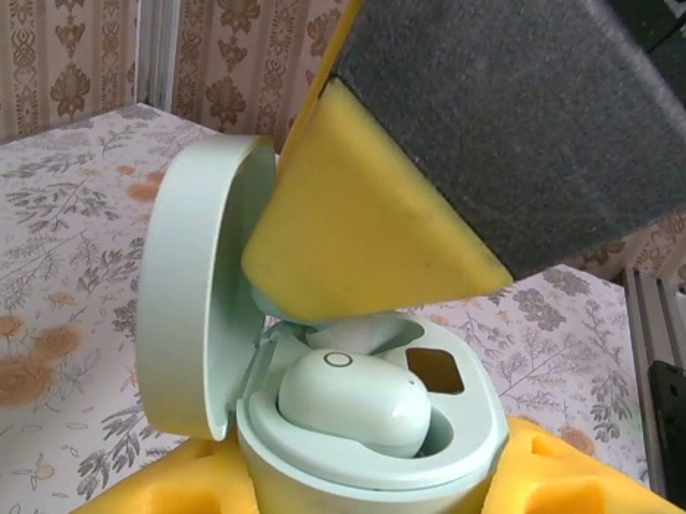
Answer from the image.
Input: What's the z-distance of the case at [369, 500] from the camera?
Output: 7.4 centimeters
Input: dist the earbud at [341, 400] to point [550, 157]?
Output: 4.3 centimeters
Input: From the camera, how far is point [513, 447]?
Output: 8.5 centimeters
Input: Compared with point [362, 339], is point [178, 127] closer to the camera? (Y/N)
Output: N
